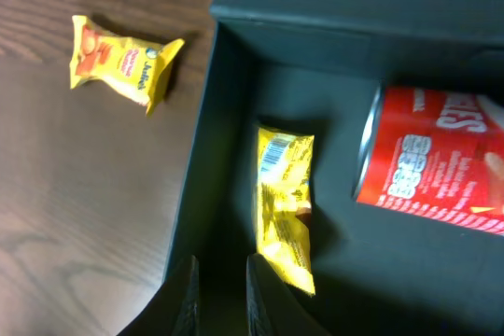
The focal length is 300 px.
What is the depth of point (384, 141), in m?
0.135
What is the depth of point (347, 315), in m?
0.215
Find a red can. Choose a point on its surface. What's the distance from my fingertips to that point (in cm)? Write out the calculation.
Where the fingertips would meet: pixel (217, 277), depth ≈ 9.5 cm
Red can: pixel (445, 154), depth ≈ 12.9 cm
Ahead = object depth - fingertip depth = 12.9 - 9.5 = 3.4 cm
Right of the fingertips ≈ 9.8 cm
Down from the fingertips ≈ -4.0 cm
Distance = sqrt(ahead^2 + right^2 + down^2) = sqrt(3.4^2 + 9.8^2 + (-4.0)^2) = 11.1 cm
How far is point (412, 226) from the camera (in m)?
0.197
